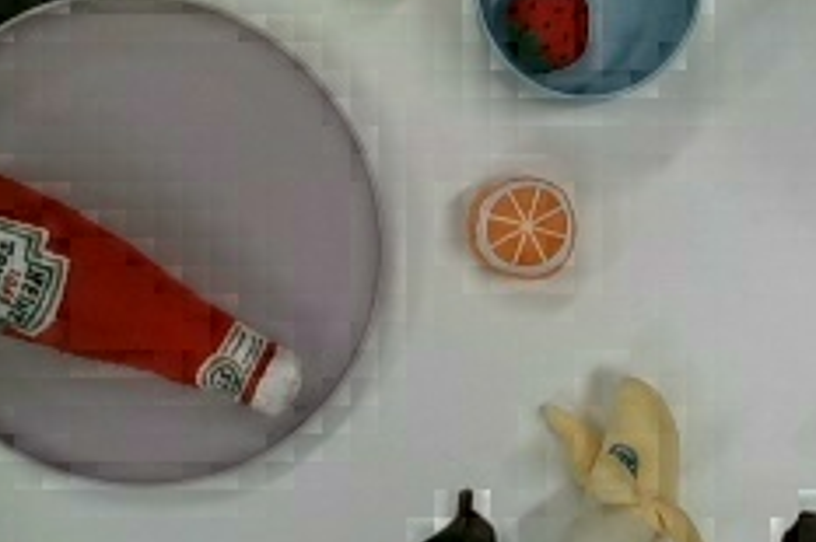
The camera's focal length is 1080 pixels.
Question: If this photo were cropped to just its right half, would most of the banana survive the crop?
Answer: yes

Question: A gripper sweeps horizontally across the image from the right edge to the left edge. Which does it pass first, the red ketchup bottle at (x=71, y=302) or the banana?
Answer: the banana

Question: If you pan a magnifier upward starting at the photo's bottom edge, which of the banana or the red ketchup bottle at (x=71, y=302) does it pass over first?
Answer: the banana

